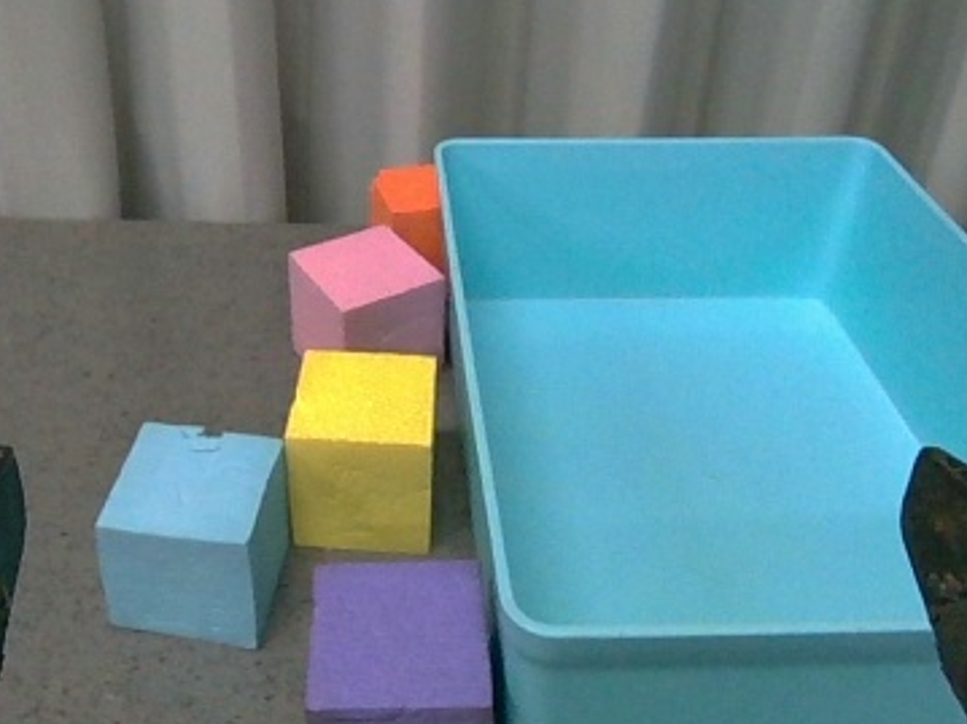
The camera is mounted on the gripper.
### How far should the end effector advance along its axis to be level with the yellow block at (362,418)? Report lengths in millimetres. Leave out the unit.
271

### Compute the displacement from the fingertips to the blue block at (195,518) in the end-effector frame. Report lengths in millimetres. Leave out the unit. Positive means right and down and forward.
(-69, 226, 222)

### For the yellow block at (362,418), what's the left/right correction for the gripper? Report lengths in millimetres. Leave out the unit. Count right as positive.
-6

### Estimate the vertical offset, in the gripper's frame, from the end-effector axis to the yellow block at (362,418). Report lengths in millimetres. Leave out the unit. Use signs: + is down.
218

